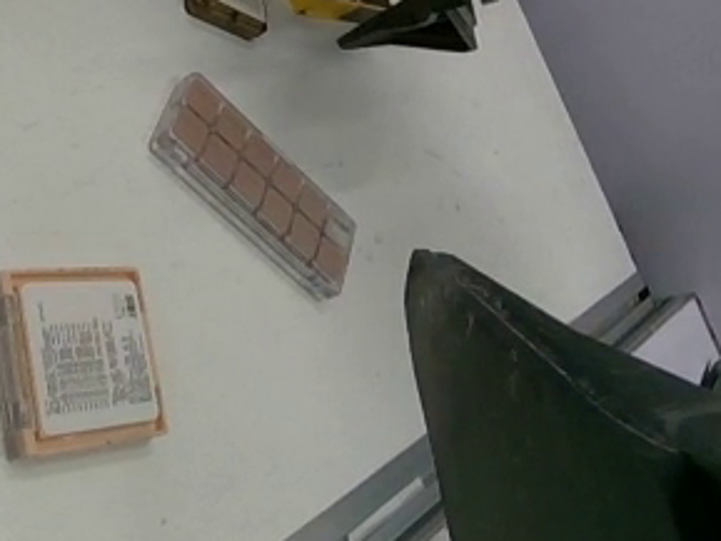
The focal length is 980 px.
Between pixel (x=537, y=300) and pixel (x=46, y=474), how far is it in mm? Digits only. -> 421
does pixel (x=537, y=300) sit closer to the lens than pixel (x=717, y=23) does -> yes
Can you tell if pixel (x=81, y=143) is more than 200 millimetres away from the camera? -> yes
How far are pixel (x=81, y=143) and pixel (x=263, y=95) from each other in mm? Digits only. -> 140
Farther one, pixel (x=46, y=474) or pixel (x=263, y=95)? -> pixel (x=263, y=95)
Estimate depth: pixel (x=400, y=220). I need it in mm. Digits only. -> 604
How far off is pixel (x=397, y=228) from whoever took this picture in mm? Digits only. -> 598
